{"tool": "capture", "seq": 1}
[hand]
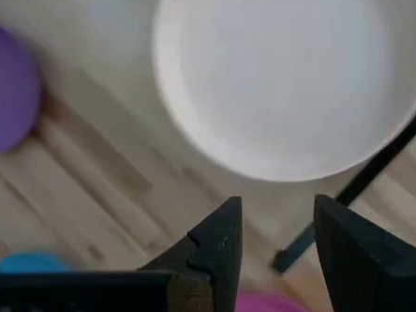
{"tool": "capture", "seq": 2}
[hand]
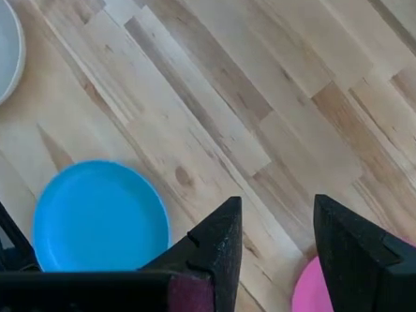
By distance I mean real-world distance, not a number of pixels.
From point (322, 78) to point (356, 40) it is 2.5 in.
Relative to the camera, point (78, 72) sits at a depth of 18.5 in.
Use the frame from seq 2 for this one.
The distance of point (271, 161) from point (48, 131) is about 13.2 in.
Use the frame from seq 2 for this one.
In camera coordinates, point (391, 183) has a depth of 14.0 in.
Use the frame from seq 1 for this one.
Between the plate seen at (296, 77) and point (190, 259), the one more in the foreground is point (190, 259).
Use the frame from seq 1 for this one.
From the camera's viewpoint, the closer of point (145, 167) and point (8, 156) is point (145, 167).
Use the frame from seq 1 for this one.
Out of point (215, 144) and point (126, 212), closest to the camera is point (215, 144).
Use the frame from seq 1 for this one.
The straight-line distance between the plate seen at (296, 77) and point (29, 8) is 19.1 in.
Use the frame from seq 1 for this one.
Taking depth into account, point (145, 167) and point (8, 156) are 10.2 in apart.
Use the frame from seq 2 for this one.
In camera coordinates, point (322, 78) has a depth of 14.9 in.
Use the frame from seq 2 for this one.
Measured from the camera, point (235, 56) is 16.1 in away.
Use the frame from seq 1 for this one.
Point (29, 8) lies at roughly 20.2 in from the camera.
